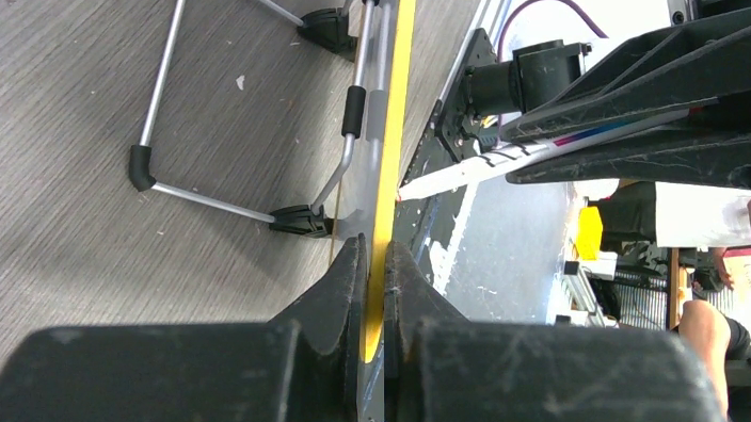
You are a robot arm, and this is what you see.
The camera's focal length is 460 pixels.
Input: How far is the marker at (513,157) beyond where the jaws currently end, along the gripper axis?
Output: 0.042 m
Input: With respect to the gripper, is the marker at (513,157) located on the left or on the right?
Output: Right
